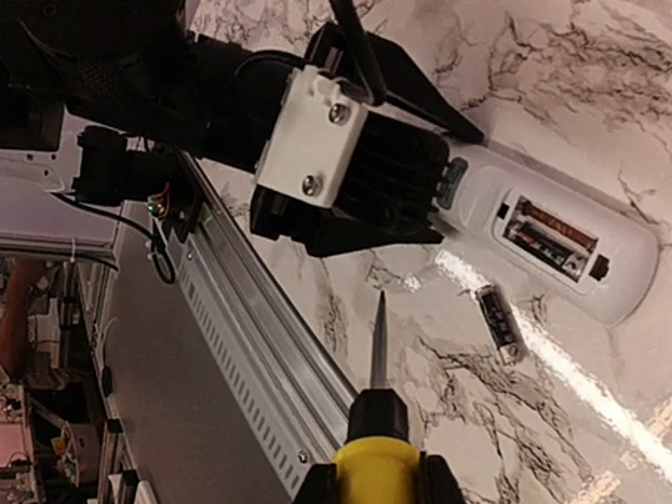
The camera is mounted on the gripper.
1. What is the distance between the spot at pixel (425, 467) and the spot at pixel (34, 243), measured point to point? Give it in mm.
869 mm
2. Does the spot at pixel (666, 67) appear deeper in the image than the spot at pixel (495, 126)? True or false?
false
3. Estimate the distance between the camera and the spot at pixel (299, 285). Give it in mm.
393 mm
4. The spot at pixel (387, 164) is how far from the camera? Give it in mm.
163 mm
